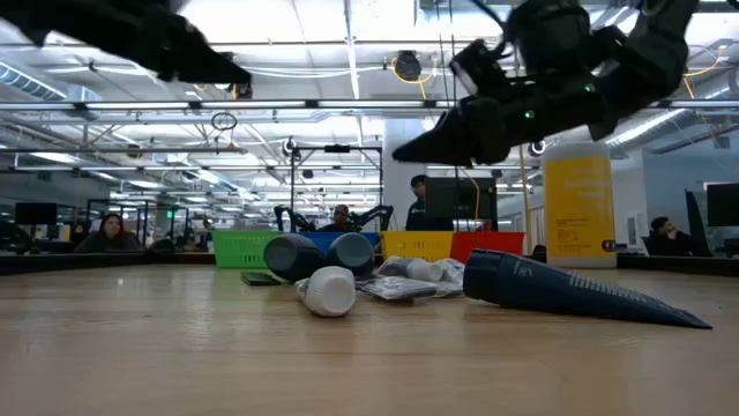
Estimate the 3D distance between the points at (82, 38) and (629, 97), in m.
0.541
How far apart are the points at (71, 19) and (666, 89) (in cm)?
56.7
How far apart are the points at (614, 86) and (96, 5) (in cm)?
50.6
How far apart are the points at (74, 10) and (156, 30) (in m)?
0.110
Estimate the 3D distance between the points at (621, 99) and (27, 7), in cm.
57.3
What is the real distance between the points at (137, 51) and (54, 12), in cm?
11.7
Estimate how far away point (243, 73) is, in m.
0.424
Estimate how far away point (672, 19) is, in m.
0.368
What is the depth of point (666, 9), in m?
0.369
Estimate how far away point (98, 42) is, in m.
0.381
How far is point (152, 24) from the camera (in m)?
0.324
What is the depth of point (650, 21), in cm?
36.8
